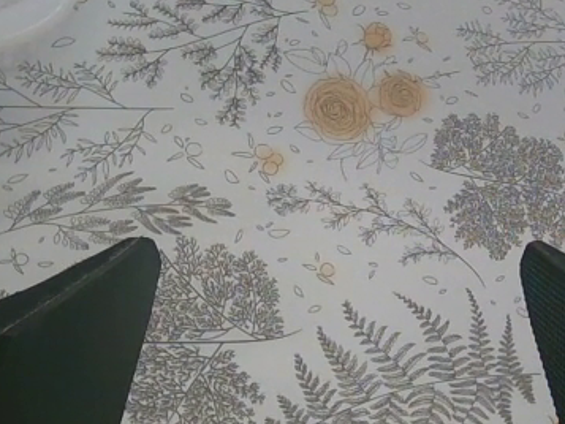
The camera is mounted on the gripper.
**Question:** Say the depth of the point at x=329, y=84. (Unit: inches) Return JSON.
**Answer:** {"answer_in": 14.0}

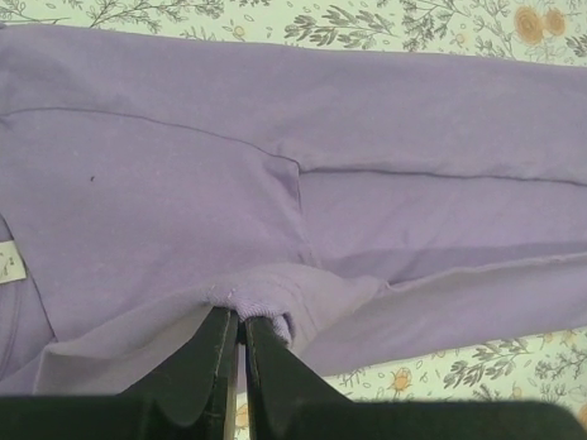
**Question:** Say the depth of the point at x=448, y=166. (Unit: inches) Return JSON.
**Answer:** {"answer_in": 17.9}

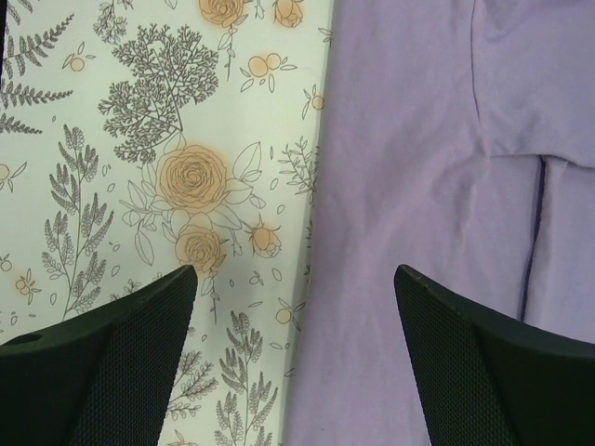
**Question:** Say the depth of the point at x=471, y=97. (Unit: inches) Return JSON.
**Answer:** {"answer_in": 9.2}

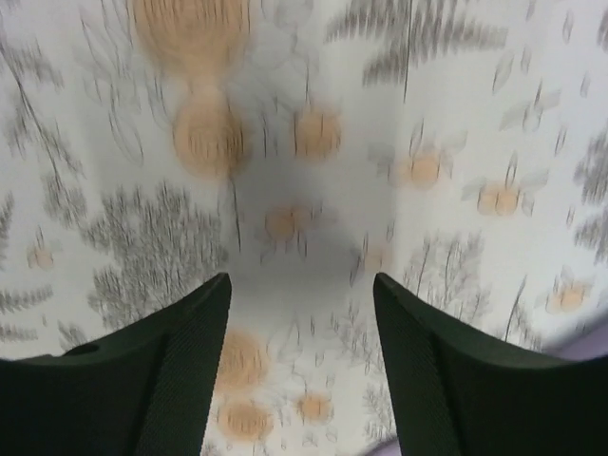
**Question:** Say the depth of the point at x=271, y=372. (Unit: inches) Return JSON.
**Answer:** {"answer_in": 7.2}

